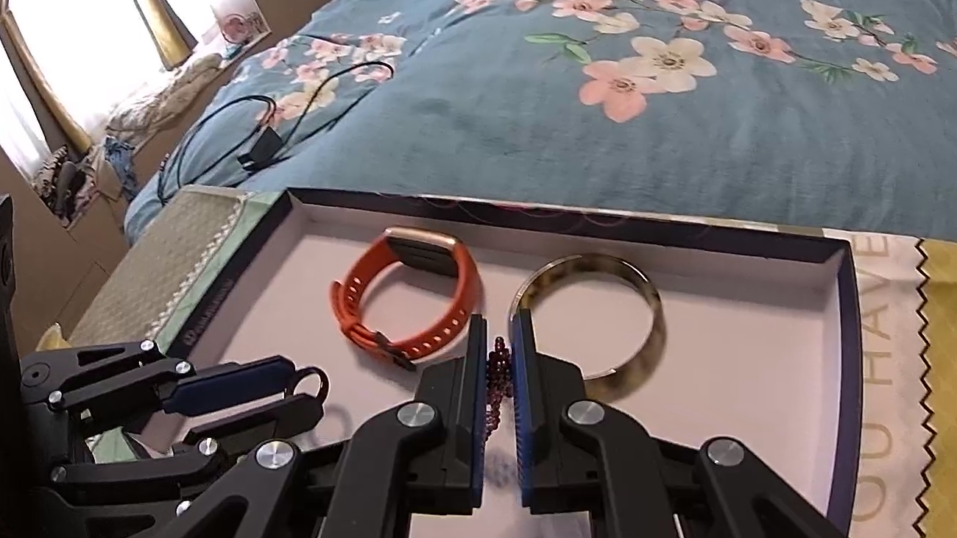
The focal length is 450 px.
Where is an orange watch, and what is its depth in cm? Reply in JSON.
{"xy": [437, 253], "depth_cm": 20.3}
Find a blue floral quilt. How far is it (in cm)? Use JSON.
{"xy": [698, 34], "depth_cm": 43.7}
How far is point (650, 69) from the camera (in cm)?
40.2
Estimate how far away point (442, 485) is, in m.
0.066
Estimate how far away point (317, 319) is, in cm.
22.2
